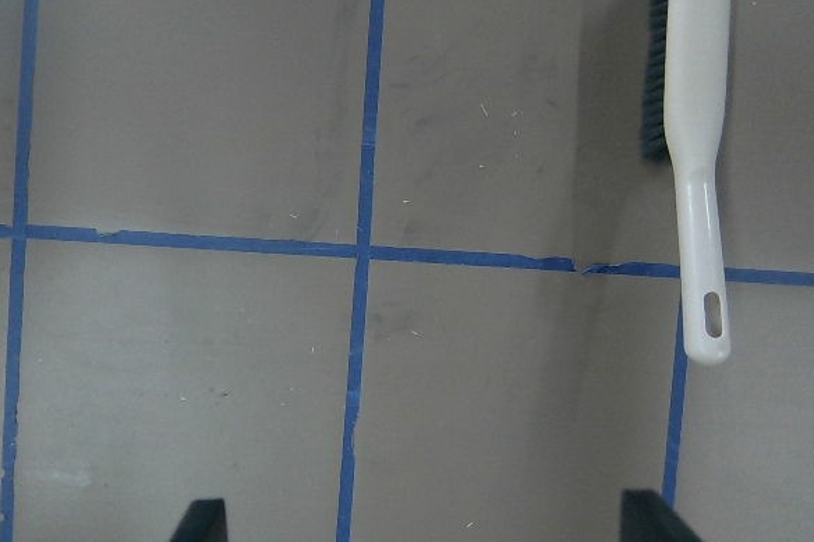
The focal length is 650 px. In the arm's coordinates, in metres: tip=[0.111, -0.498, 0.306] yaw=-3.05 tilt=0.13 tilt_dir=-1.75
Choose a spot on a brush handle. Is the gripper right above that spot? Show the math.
Brush handle: at (704, 296)
Spot straight below the gripper: (377, 365)
Offset right in the image ≈ 0.197 m
Offset up in the image ≈ 0.046 m
Image right, in the arm's axes = (cos(yaw), sin(yaw)) = (cos(-3.05), sin(-3.05)) = (-0.996, -0.091)
Image up, in the arm's axes = (-sin(yaw), cos(yaw)) = (0.091, -0.996)
Move = offset right * image right + offset up * image up = 0.197 * (-0.996, -0.091) + 0.046 * (0.091, -0.996) = (-0.192, -0.064) m
Goal = tip + move = (0.111, -0.498) + (-0.192, -0.064) = (-0.081, -0.562) m
Distance to move = sqrt((-0.192)^2 + (-0.064)^2) = 0.202 m
Lined up (within 0.02 m)? 0.202 >= 0.02, so no
